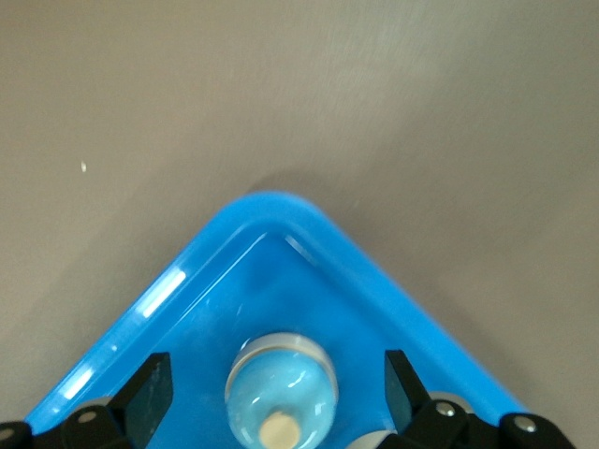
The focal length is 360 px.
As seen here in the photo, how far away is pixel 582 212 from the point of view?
0.20m

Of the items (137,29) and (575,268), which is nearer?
(137,29)

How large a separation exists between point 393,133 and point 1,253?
232 millimetres

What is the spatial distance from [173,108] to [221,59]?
0.119 ft

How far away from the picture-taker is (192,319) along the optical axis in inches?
8.13

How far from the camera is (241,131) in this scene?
0.645 feet

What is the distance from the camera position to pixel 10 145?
0.20 m

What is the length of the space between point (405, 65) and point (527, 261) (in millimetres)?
132

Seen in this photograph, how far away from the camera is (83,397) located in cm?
18.3

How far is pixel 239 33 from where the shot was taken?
0.19 m

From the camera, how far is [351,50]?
0.19 meters

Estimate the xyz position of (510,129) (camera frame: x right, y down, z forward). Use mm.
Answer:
(115, -53, 197)

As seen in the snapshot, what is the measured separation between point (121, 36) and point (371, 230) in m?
0.17

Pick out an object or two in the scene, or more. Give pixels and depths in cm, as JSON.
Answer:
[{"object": "bell", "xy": [280, 393], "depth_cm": 18.1}]

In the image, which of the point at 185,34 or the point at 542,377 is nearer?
the point at 185,34

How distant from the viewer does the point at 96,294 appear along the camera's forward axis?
0.687ft

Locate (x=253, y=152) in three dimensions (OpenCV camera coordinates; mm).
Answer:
(-27, -40, 198)

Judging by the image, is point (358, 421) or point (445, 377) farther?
point (358, 421)
